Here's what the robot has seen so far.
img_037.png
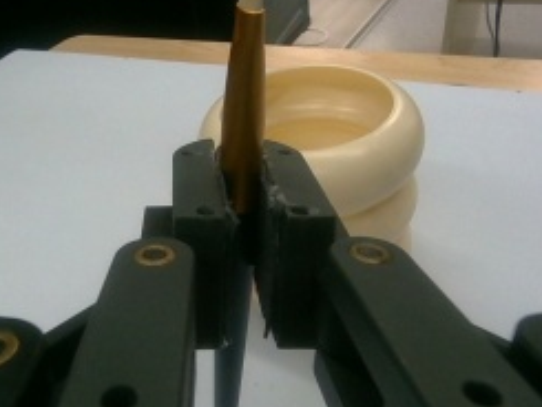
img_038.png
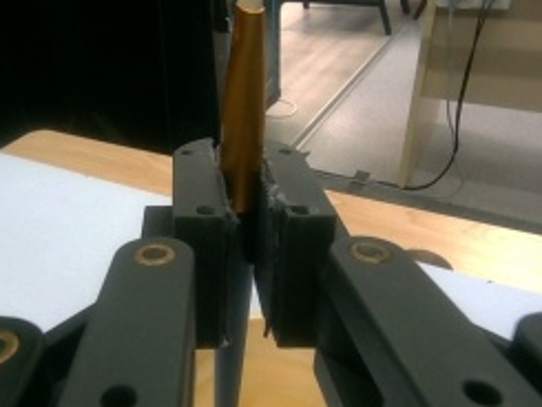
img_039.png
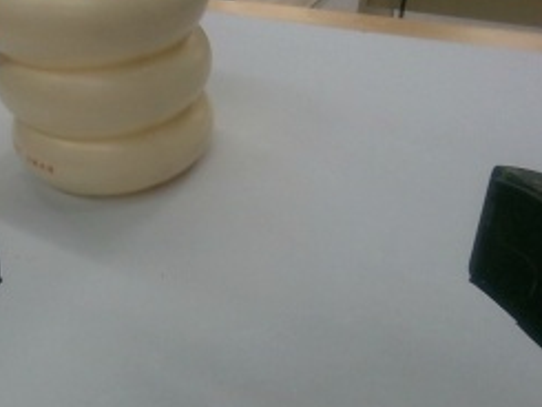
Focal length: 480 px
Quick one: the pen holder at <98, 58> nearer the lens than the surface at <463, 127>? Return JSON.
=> {"result": true}
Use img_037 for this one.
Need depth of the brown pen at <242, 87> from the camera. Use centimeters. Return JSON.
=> {"result_cm": 9.3}
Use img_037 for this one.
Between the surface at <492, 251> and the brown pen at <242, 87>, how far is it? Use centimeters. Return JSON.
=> {"result_cm": 23.0}
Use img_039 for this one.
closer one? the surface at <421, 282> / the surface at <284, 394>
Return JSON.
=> {"result": "surface at <284, 394>"}
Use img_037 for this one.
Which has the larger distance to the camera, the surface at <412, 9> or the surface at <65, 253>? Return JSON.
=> {"result": "surface at <412, 9>"}
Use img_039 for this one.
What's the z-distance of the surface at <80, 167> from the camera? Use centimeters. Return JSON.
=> {"result_cm": 20.4}
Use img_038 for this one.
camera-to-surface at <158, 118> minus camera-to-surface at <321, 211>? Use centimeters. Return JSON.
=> {"result_cm": 143.6}
